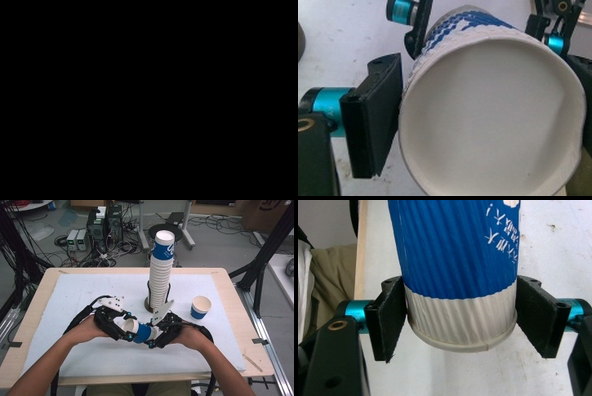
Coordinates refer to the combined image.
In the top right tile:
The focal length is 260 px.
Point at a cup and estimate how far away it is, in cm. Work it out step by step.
Pixel: (486, 146)
Opposite edges: (409, 78), (574, 170)
Span in the image = sqrt((574 - 409)^2 + (170 - 78)^2) = 189 px
Physical span ≈ 6.2 cm
Distance = focal length * physical span / span in the image = 260 * 6.2 / 189 = 8.5 cm
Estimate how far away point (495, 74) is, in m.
0.08
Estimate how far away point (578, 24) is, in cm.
125.6
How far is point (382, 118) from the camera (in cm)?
8.1
